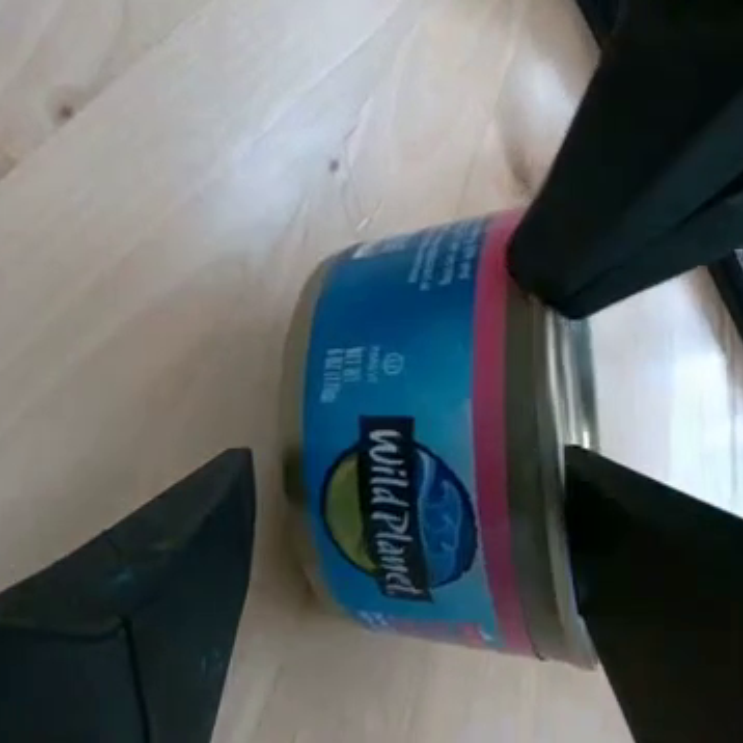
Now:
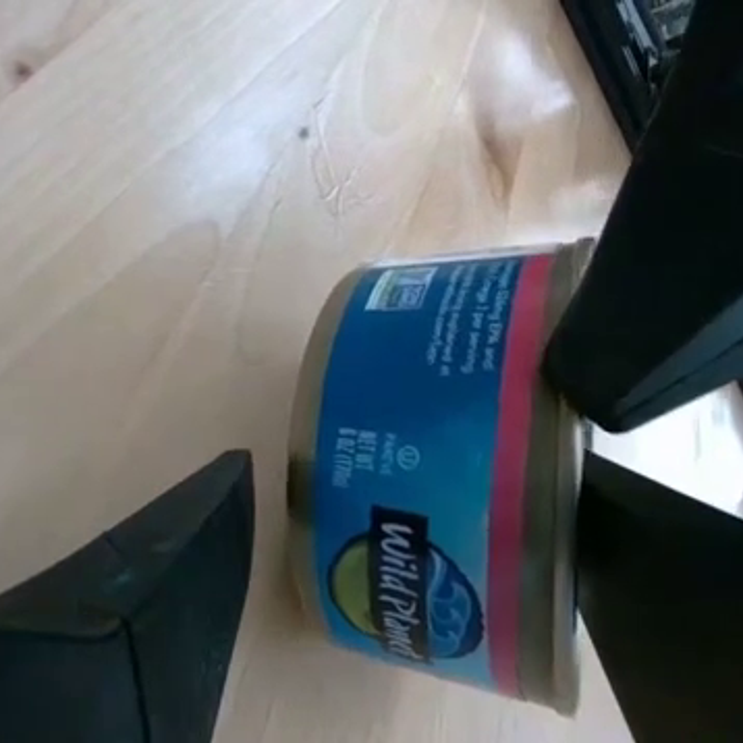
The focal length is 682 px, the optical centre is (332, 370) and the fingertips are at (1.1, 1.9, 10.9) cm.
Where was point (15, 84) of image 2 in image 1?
[58, 124]
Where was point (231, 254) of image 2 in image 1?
[260, 287]
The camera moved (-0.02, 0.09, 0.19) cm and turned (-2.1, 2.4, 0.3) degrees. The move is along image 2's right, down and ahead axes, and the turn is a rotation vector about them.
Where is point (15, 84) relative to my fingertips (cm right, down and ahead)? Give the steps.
Same point in image 1: (58, 124)
Lens distortion: small
Corrected for the turn = (58, 124) rotated by (2.1, -2.4, -0.3) degrees = (19, 92)
Disparity in y = 92 − 84 = 8 px, too small to triangulate
Depth by eye ≈ 11.4 cm
Right of the camera = (x − centre x) × depth / focal length = (15 − 332) × 11.4 / 682 = -5.3 cm
Down from the camera = (y − centre y) × depth / focal length = (84 − 370) × 11.4 / 682 = -4.8 cm
From the fingertips = (right, down, depth) − fingertips = (-5.3, -4.8, 11.4) − (1.1, 1.9, 10.9) = (-6.4, -6.7, 0.5) cm
Would the fingertips close on that exact spot? no
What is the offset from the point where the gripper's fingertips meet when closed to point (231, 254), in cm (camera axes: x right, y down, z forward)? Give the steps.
Same point in image 1: (260, 287)
Lens distortion: small
Corrected for the turn = (260, 287) rotated by (2.1, -2.4, -0.3) degrees = (230, 261)
Disparity in y = 261 − 254 = 7 px, too small to triangulate
Depth by eye ≈ 14.6 cm
Right of the camera = (x − centre x) × depth / focal length = (231 − 332) × 14.6 / 682 = -2.2 cm
Down from the camera = (y − centre y) × depth / focal length = (254 − 370) × 14.6 / 682 = -2.5 cm
From the fingertips = (right, down, depth) − fingertips = (-2.2, -2.5, 14.6) − (1.1, 1.9, 10.9) = (-3.3, -4.4, 3.7) cm
Would the fingertips close on that exact spot? no
